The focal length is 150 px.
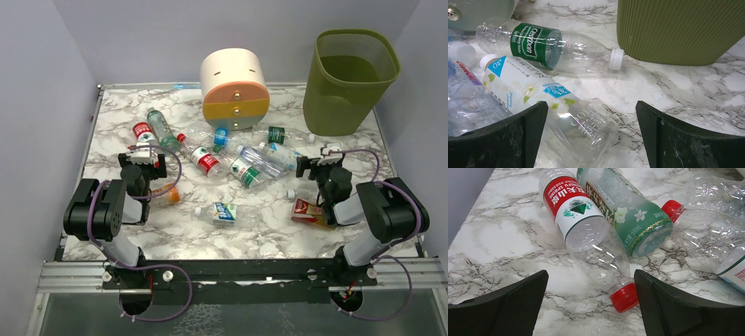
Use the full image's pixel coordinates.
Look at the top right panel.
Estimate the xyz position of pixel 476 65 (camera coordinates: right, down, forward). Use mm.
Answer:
(-209, -34, 259)

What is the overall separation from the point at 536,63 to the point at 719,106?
0.289 meters

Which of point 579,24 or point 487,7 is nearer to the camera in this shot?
point 487,7

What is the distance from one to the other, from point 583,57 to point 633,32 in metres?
0.089

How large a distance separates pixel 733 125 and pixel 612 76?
18.8 centimetres

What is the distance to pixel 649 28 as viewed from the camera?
22.2cm

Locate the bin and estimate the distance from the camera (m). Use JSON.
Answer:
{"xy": [679, 31], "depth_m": 0.212}

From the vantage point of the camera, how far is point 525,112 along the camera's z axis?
4.42 inches

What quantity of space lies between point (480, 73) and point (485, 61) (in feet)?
0.195

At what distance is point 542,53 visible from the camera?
8.58 inches

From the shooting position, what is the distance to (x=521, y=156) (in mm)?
99

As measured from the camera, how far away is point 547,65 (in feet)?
0.768

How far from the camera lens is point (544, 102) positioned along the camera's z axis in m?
0.144

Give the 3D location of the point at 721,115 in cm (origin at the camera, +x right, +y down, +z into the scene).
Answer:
(18.2, 4.5, 22.1)

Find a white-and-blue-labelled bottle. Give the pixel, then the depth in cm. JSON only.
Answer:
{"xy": [535, 92], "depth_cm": 16.1}

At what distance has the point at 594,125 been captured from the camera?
14.5cm

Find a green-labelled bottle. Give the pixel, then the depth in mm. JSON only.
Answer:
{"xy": [546, 47], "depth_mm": 216}

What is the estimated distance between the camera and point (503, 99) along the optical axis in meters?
0.172

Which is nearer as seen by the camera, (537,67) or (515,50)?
(515,50)

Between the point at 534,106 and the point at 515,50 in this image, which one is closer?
the point at 534,106
